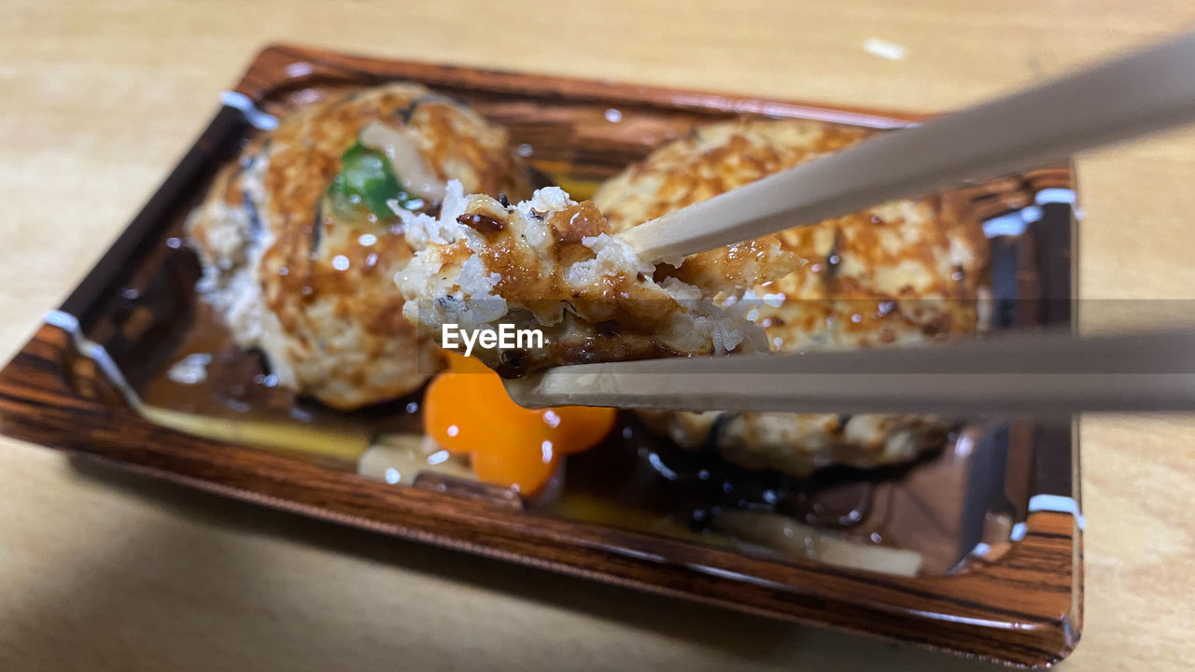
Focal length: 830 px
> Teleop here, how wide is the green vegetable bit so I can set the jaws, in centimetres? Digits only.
1.7
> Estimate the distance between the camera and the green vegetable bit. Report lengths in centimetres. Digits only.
16.0
